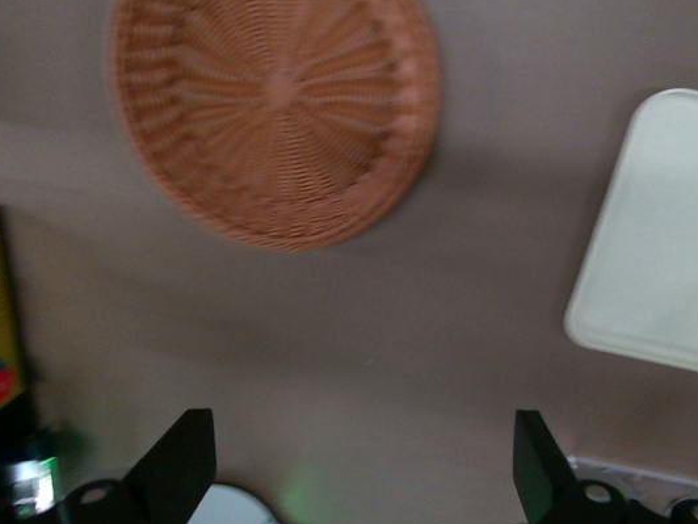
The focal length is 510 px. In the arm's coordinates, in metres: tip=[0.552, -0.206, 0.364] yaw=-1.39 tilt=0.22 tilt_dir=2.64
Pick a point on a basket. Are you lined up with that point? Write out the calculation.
Basket: pixel (276, 79)
Where the gripper would land: (442, 185)
Offset right in the image ≈ -0.156 m
Offset up in the image ≈ 0.102 m
Image right, in the arm's axes = (cos(yaw), sin(yaw)) = (cos(-1.39), sin(-1.39)) = (0.180, -0.984)
Image up, in the arm's axes = (-sin(yaw), cos(yaw)) = (0.984, 0.180)
Move = offset right × image right + offset up × image up = -0.156 × (0.180, -0.984) + 0.102 × (0.984, 0.180) = (0.072, 0.172) m
Target = tip + move = (0.552, -0.206) + (0.072, 0.172) = (0.624, -0.034) m
Distance to move = √(0.072² + 0.172²) = 0.186 m
Lined up (within 0.02 m)? 0.186 ≥ 0.02, so no
